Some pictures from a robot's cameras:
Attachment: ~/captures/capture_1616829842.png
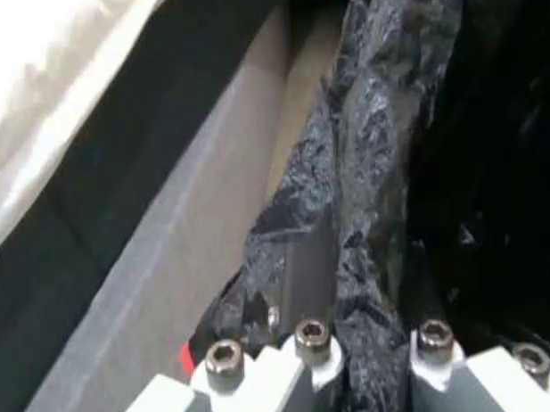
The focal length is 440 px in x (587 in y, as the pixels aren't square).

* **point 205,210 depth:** 520 millimetres
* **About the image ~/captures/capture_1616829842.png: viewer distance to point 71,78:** 363 millimetres
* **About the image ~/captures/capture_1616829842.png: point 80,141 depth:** 400 millimetres
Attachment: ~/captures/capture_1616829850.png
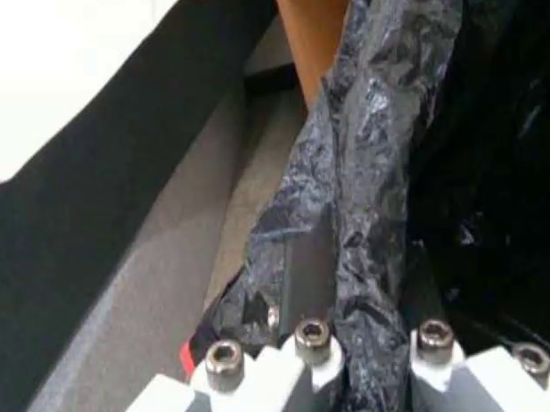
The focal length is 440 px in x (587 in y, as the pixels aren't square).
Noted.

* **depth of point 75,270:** 395 millimetres
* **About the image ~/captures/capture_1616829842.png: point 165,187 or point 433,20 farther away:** Point 165,187
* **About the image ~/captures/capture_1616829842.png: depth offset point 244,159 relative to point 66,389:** 266 millimetres
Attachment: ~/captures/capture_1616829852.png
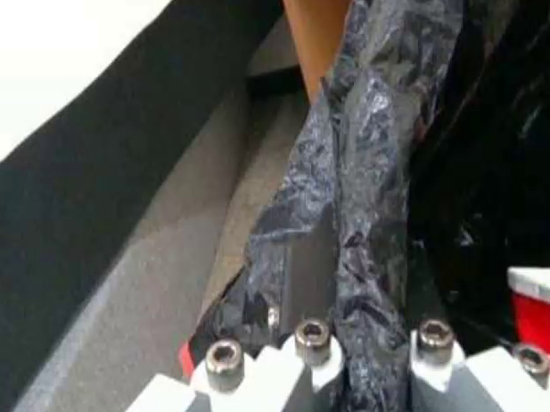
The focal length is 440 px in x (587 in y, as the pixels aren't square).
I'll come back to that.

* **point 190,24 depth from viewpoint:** 533 millimetres
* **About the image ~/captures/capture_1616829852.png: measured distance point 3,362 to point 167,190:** 244 millimetres
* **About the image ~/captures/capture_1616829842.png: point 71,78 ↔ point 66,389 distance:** 188 millimetres
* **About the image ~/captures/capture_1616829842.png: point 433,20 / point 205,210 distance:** 426 millimetres
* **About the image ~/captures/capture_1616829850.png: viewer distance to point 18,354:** 345 millimetres
